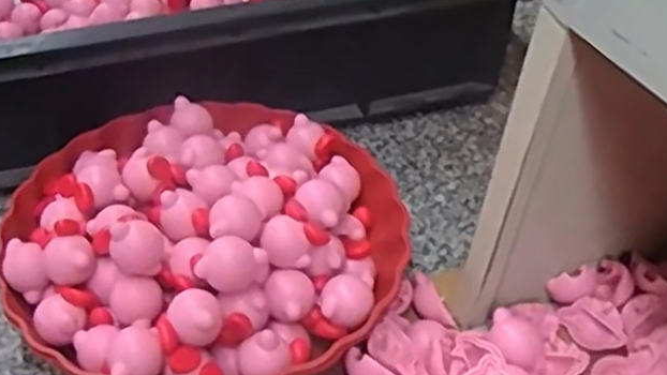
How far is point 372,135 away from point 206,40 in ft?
0.550

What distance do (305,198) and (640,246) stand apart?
0.676 feet

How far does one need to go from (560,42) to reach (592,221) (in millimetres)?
144

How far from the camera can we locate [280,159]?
0.513 m

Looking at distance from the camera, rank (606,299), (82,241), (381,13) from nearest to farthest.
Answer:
(82,241) < (606,299) < (381,13)

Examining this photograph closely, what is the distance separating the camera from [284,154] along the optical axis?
520mm

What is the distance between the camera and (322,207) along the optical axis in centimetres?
45.1

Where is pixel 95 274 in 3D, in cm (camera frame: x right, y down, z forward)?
(-13.5, 5.0, 43.8)

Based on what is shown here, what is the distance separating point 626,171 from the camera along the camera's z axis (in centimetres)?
44.2

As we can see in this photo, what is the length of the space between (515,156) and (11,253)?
0.912 feet

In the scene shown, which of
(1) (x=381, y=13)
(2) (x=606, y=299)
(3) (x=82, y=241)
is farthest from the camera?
(1) (x=381, y=13)

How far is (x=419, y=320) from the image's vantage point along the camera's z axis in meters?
0.477

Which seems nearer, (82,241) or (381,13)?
(82,241)

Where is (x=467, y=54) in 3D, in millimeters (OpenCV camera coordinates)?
(100, -103, 624)

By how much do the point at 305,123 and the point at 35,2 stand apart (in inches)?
12.86

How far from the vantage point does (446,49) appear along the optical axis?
61.3 centimetres

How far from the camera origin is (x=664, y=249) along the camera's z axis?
0.511m

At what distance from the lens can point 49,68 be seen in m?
0.493

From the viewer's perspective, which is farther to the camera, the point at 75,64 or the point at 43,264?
the point at 75,64

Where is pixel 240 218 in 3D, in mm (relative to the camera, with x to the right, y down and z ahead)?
(-52, 17, 436)

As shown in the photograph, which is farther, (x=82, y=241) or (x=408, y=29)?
(x=408, y=29)

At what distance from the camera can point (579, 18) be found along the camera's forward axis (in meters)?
0.333

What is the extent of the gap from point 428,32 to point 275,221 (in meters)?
0.221
